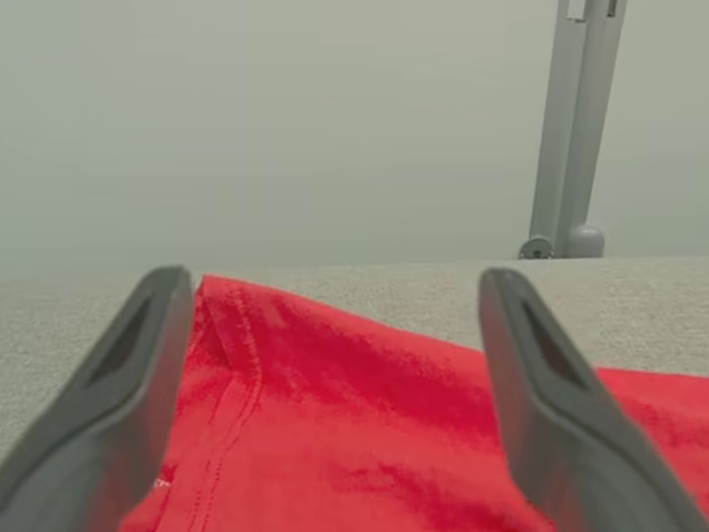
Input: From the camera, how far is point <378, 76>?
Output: 698 millimetres.
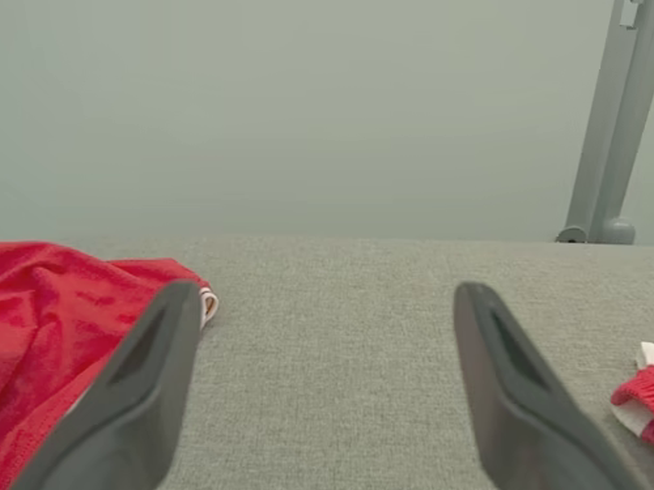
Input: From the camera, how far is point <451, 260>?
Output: 427 millimetres.
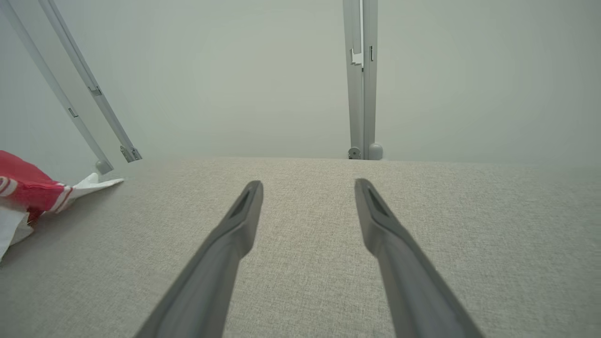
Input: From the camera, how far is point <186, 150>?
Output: 925 millimetres.
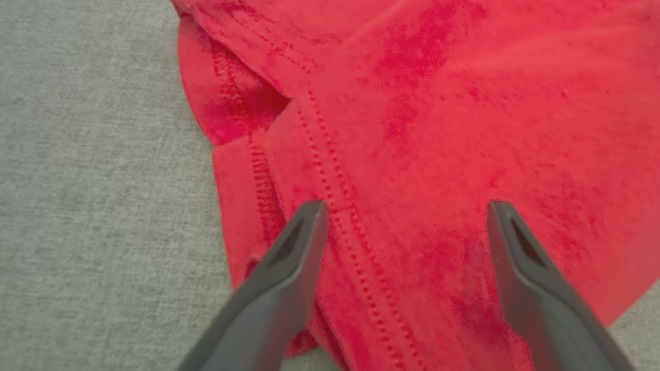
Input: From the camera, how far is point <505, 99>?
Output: 137 millimetres.
